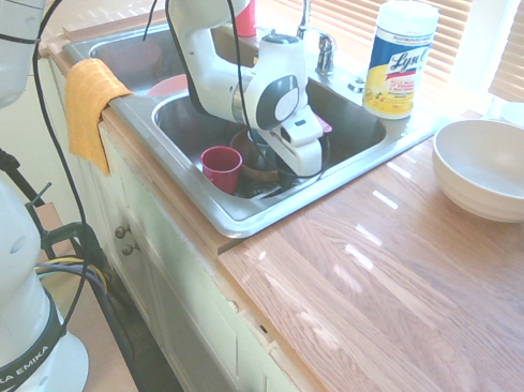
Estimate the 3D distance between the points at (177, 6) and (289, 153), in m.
0.369
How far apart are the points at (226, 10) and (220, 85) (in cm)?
19.2
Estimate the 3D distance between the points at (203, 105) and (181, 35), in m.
0.143
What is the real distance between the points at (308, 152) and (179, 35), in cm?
30.6
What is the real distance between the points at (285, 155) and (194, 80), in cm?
24.4
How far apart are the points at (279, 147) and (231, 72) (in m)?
0.215
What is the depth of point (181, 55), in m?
0.651
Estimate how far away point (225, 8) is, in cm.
50.1
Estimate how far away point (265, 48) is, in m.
0.691
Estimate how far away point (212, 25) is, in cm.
53.2
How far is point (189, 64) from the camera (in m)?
0.661
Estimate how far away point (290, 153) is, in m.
0.795
